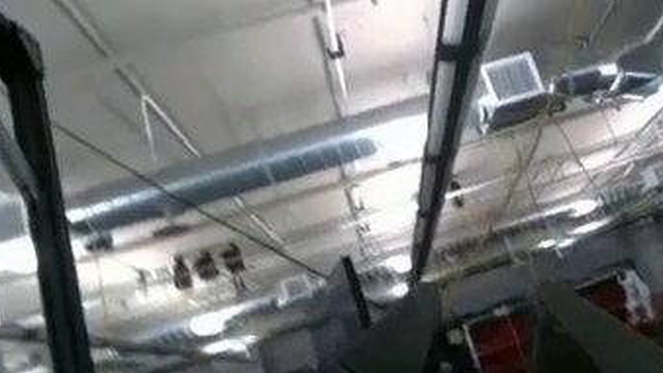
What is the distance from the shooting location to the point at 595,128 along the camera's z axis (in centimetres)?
469.5

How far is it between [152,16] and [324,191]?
6.975ft

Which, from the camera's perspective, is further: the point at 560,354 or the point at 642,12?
the point at 642,12

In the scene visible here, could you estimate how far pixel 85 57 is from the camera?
9.196 feet

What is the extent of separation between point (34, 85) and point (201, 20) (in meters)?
1.932

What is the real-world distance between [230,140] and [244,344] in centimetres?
199.3

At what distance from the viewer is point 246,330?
5.048 metres

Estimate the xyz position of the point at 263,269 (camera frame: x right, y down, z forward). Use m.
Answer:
(-0.513, 0.667, 5.176)

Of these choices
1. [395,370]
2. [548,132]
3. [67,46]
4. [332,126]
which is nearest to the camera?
[395,370]

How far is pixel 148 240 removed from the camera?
451.5 cm

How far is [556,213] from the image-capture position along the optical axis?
5041 mm

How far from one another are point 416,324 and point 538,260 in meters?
5.173

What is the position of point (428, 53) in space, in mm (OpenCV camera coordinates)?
(525, -703, 3358)

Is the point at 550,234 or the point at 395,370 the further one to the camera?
the point at 550,234

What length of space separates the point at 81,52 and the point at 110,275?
91.92 inches

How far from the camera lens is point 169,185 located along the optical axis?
3683 mm

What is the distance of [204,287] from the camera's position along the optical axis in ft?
16.739

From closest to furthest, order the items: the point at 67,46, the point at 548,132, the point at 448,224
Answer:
1. the point at 67,46
2. the point at 548,132
3. the point at 448,224

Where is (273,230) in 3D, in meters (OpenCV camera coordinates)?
(-0.417, 0.340, 4.957)

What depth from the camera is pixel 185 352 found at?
16.315 ft

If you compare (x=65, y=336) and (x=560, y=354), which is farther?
(x=65, y=336)

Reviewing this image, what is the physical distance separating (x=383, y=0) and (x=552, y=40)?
1.148 m

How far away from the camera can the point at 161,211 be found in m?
3.793
